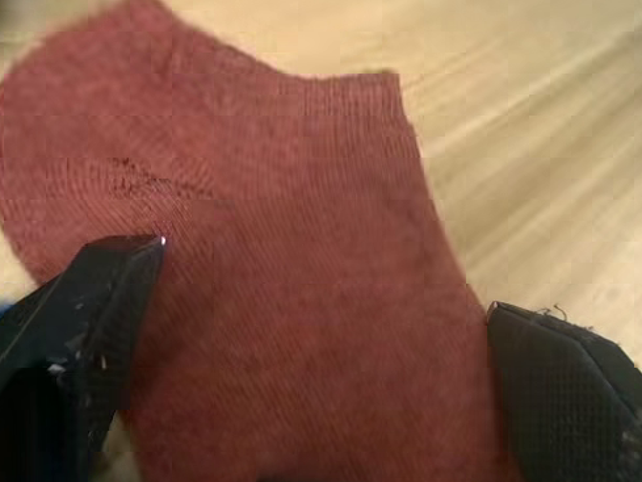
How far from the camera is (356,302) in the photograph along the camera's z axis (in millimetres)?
101

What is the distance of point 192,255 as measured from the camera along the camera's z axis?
0.336 feet

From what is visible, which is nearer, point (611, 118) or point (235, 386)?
point (235, 386)

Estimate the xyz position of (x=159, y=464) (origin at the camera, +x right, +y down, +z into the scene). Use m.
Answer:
(-0.027, 0.038, 0.084)

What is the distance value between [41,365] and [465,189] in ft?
0.337

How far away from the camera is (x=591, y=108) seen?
151 millimetres

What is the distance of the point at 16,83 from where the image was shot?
4.46 inches

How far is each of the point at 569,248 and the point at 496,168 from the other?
1.05 inches

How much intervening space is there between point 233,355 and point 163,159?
0.045m

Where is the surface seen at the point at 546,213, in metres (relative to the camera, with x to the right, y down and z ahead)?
(0.057, -0.007, 0.133)

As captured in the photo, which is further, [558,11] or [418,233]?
[558,11]

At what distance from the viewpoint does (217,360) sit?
94mm

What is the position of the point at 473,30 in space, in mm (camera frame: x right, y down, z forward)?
(45, -62, 158)

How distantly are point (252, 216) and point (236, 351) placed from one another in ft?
0.097

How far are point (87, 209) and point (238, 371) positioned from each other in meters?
0.045

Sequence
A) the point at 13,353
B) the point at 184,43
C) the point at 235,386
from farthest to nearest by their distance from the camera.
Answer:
the point at 184,43 → the point at 235,386 → the point at 13,353

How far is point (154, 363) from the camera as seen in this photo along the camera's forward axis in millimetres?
92

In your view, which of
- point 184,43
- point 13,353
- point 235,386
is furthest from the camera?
point 184,43

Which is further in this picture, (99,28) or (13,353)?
(99,28)

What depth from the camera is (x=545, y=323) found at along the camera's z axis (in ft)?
0.323

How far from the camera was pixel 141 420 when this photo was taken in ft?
0.285

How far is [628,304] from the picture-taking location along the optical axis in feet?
0.408
